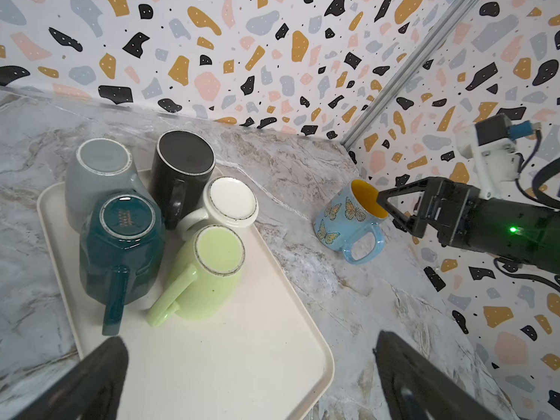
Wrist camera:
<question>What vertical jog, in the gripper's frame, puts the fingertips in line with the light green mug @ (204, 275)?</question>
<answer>Down by 8.4 cm</answer>
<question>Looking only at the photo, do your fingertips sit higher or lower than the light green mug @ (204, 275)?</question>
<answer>Lower</answer>
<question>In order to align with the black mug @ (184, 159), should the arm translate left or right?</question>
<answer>Left</answer>
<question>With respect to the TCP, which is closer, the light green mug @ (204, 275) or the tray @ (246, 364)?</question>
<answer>The light green mug</answer>
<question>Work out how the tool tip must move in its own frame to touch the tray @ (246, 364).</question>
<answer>Left by 0.8 cm / down by 21.6 cm / forward by 13.1 cm</answer>
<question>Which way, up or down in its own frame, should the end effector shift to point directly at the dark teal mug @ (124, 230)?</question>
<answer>Down</answer>
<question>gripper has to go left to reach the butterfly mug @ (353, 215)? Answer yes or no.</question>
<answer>No</answer>
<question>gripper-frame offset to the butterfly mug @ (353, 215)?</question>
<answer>Right by 16.9 cm / down by 11.8 cm / forward by 30.9 cm</answer>
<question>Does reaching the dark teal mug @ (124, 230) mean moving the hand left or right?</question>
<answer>Left</answer>
